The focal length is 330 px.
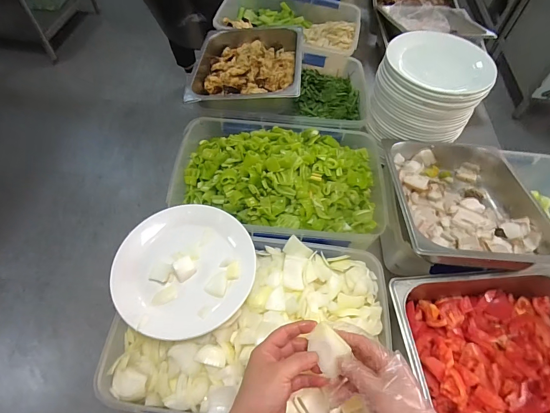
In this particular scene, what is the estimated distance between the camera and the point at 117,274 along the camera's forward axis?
22.15 inches

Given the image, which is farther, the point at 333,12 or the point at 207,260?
the point at 333,12

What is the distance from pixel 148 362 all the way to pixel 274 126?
1.798 ft

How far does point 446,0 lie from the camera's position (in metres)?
1.333

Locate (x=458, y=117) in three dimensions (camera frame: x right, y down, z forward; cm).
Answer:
(41.8, -20.3, 75.1)

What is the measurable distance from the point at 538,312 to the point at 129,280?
0.753m

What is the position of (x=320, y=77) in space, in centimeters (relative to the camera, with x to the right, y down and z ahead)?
(12.9, -36.5, 94.3)

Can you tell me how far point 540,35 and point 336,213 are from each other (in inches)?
93.00

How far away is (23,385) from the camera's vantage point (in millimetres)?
1933

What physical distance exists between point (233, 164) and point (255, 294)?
292mm

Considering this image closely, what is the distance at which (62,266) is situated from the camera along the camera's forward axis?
2.060 m

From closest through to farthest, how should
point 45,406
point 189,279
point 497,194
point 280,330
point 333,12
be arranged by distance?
point 280,330, point 189,279, point 497,194, point 333,12, point 45,406

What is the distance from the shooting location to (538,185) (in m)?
0.826

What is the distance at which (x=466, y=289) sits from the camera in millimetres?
653

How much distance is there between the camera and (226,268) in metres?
0.563

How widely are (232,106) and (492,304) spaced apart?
2.281 feet

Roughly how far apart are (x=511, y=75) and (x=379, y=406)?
2566 millimetres

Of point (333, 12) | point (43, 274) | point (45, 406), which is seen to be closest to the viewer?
point (333, 12)

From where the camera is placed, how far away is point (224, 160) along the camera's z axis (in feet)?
2.361

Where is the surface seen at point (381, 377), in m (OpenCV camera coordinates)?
(0.121, 0.194, 0.376)

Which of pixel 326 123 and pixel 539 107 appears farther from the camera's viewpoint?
pixel 539 107

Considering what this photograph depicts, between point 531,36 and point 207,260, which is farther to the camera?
point 531,36

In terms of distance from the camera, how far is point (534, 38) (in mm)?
2125
